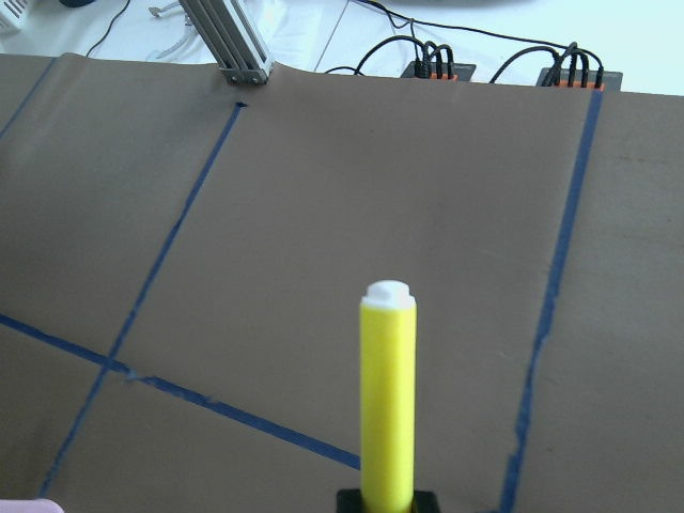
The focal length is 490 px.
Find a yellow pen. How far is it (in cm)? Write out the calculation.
Pixel: (388, 305)
Edge pixels: (361, 397), (414, 397)
Size in the image = 414 - 361 = 53 px
True size ≈ 1.4 cm
Depth = focal length * true size / size in the image = 490 * 1.4 / 53 = 12.9 cm
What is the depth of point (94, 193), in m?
0.628
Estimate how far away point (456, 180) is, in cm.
48.7
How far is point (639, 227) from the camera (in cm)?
41.7
